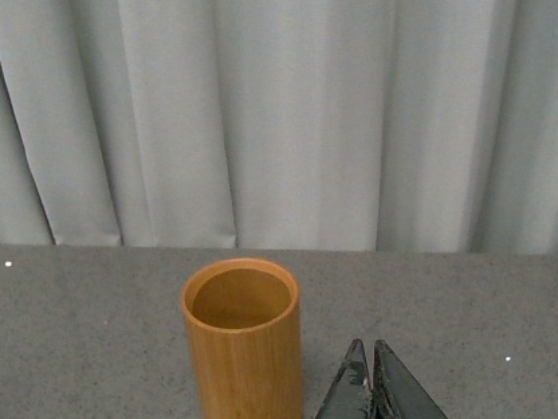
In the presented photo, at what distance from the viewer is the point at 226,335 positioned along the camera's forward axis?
334 millimetres

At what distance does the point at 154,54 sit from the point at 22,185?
0.236 meters

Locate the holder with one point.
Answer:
[242,357]

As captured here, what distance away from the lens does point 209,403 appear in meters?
0.375

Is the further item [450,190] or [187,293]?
[450,190]

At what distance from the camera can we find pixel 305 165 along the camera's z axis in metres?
0.596

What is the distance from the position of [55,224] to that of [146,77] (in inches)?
9.08

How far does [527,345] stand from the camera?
0.486 metres

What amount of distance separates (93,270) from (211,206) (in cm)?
15.3

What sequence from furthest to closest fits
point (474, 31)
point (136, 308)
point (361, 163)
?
point (361, 163) → point (136, 308) → point (474, 31)

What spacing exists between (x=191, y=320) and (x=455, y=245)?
0.398 m

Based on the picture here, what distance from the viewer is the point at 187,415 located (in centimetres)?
43.2

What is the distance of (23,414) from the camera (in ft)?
1.453

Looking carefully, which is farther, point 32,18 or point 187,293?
point 32,18

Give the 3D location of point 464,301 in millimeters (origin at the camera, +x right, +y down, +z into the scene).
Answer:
(196, 97, 549)

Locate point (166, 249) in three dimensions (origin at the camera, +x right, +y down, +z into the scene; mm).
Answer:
(-134, 48, 650)

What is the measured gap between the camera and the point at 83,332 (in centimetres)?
52.7

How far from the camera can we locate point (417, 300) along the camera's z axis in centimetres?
55.4
